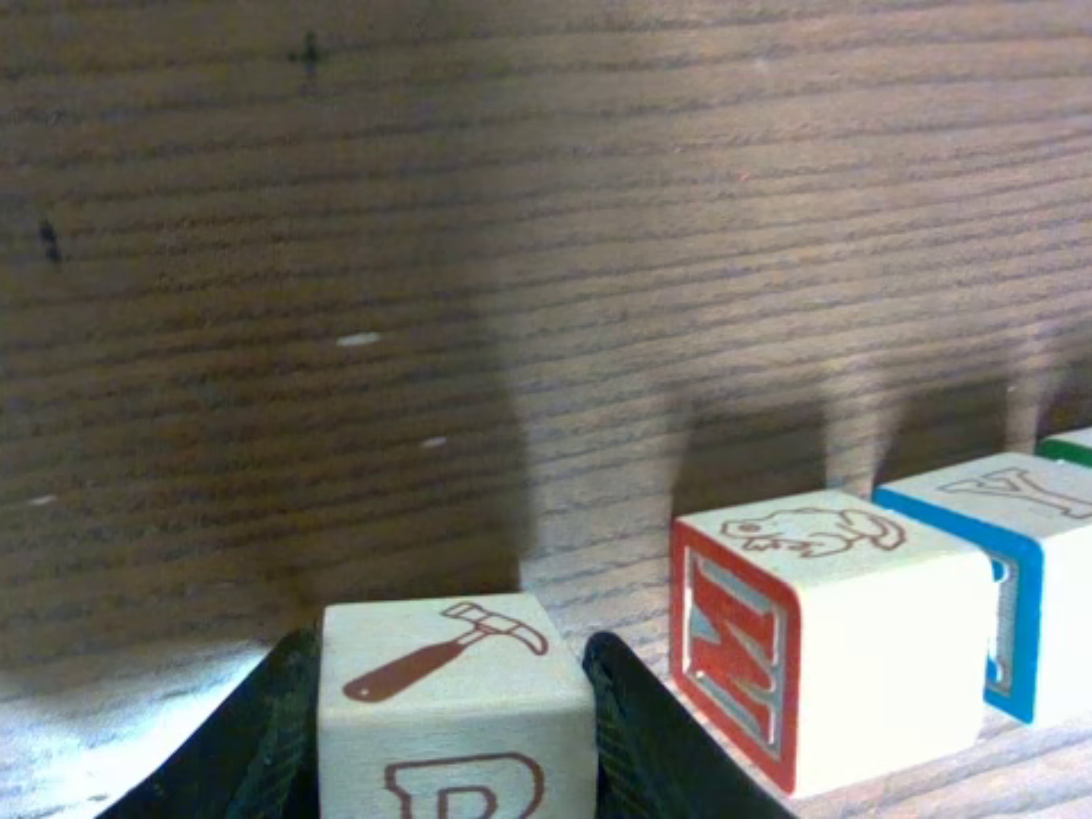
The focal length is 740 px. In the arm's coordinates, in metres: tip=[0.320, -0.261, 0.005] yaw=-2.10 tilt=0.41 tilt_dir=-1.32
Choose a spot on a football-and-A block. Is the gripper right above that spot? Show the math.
Football-and-A block: pixel (1070, 524)
Spot straight below the gripper: (443, 672)
Error right in the image ≈ 0.086 m
Error up in the image ≈ 0.018 m
Image right, in the arm's axes = (cos(yaw), sin(yaw)) = (cos(-2.10), sin(-2.10)) = (-0.505, -0.863)
Image up, in the arm's axes = (-sin(yaw), cos(yaw)) = (0.863, -0.505)
Move = error right * image right + error up * image up = 0.086 * (-0.505, -0.863) + 0.018 * (0.863, -0.505) = (-0.028, -0.083) m
Target = tip + move = (0.320, -0.261) + (-0.028, -0.083) = (0.292, -0.344) m
Distance to move = sqrt((-0.028)^2 + (-0.083)^2) = 0.088 m
Lined up (within 0.02 m)? 0.088 >= 0.02, so no
